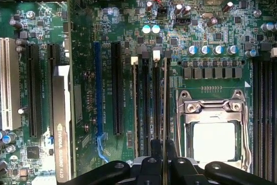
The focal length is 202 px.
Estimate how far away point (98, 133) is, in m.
0.195
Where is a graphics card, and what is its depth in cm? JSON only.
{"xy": [63, 122], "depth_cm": 13.3}
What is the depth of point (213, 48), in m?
0.204
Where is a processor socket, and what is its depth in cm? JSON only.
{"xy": [213, 133], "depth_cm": 20.0}
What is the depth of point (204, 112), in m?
0.201
